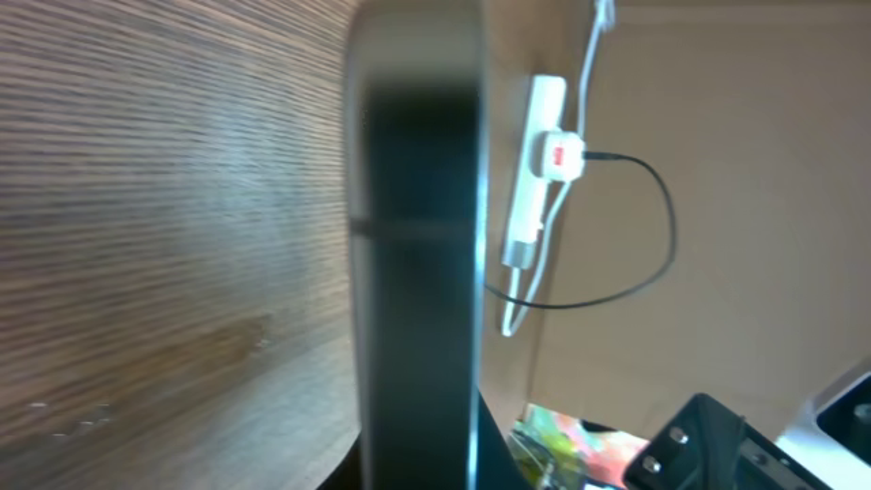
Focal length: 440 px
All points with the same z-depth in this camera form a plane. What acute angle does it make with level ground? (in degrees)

about 67°

